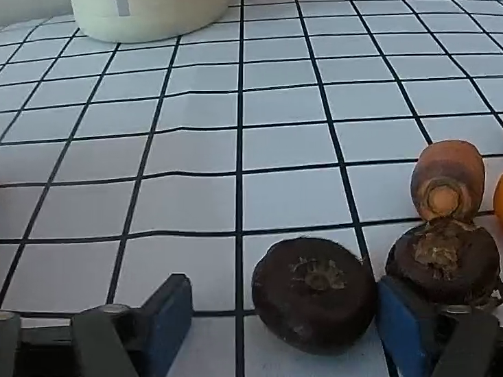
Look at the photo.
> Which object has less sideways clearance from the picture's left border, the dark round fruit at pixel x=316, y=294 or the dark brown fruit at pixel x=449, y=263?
The dark round fruit.
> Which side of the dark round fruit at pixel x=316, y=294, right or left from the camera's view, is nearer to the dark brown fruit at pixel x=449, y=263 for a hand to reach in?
Right.
